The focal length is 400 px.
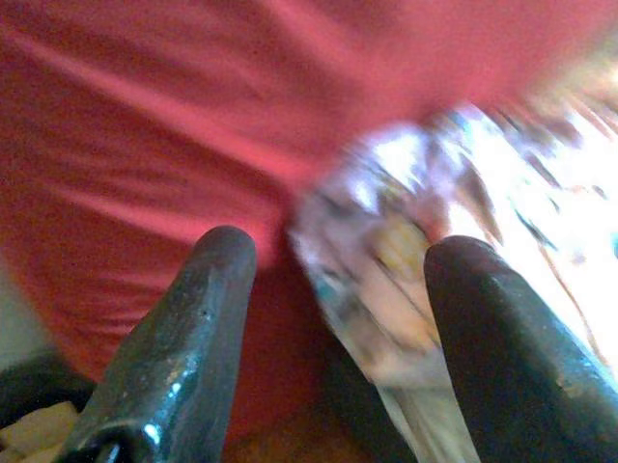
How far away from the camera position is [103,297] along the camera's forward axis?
1.134 feet

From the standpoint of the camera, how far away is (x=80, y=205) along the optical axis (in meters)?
0.251

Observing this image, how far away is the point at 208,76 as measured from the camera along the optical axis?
221mm

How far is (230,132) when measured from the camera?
26.3 centimetres

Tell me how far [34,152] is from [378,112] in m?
0.277

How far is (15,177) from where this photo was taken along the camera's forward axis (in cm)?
22.5

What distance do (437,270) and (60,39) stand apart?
7.52 inches

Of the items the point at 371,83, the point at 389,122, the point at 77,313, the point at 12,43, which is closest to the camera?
the point at 12,43

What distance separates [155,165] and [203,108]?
0.163ft

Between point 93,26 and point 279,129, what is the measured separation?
0.143m

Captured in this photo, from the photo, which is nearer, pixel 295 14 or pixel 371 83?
pixel 295 14

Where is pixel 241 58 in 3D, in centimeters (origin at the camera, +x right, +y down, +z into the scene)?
(-4.0, -10.2, 22.4)

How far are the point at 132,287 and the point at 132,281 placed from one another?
11 mm

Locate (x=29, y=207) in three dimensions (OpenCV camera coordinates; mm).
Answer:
(-182, -16, 247)

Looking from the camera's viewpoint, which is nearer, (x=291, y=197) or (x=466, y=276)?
(x=466, y=276)

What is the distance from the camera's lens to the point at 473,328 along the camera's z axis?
3.01 inches

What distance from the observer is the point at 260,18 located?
0.690 ft

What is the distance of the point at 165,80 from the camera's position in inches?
8.24

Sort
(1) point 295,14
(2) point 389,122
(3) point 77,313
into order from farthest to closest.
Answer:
(2) point 389,122 → (3) point 77,313 → (1) point 295,14

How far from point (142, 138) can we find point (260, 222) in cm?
18.0

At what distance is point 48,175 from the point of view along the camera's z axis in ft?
0.745

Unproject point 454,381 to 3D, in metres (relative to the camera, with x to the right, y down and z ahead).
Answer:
(0.033, 0.035, 0.089)
